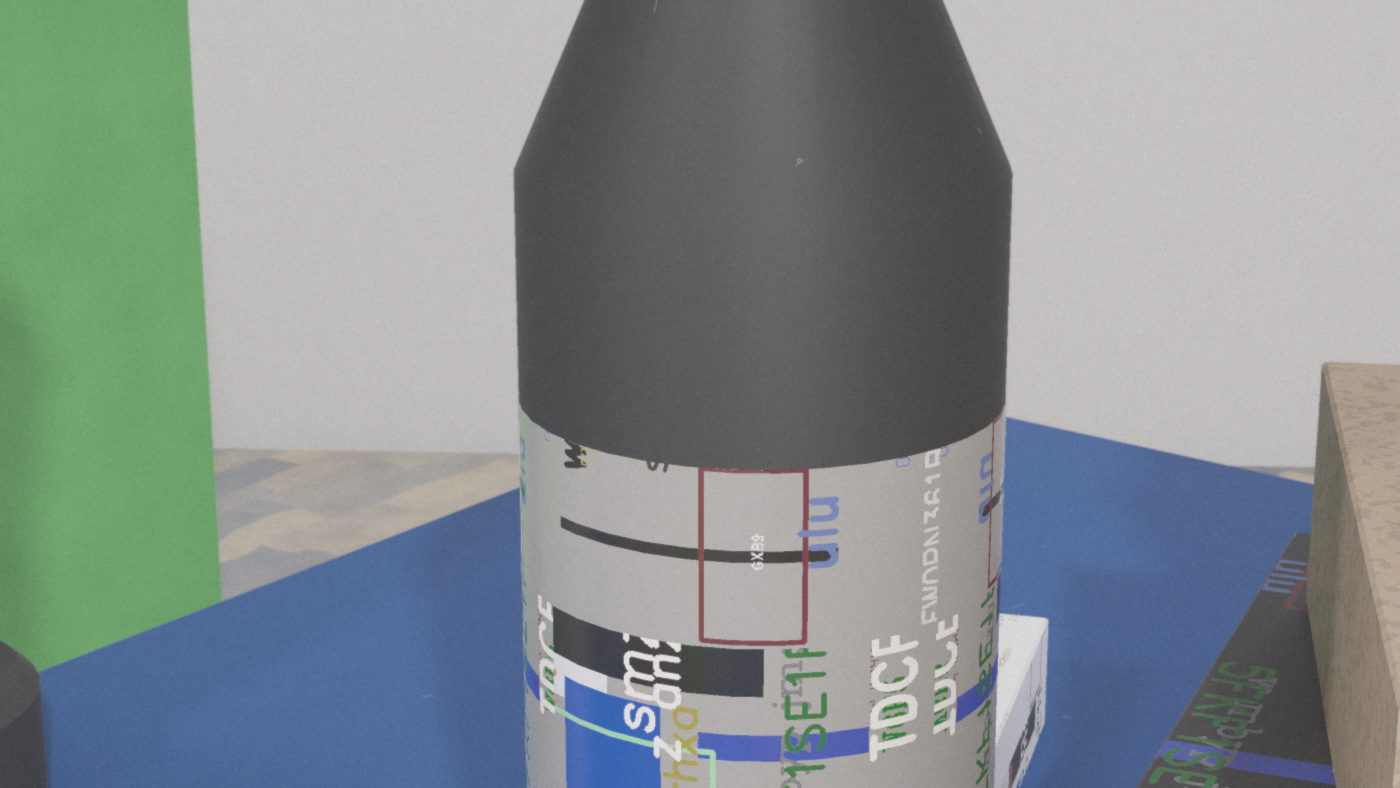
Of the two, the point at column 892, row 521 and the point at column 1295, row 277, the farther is the point at column 1295, row 277.
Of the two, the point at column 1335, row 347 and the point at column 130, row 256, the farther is the point at column 1335, row 347.
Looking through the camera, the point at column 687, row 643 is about 40.8 centimeters away.
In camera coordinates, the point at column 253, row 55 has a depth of 299.6 centimeters.
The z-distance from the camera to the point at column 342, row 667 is 71.5 centimeters.
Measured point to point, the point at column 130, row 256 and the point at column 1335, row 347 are 209.3 centimeters apart.
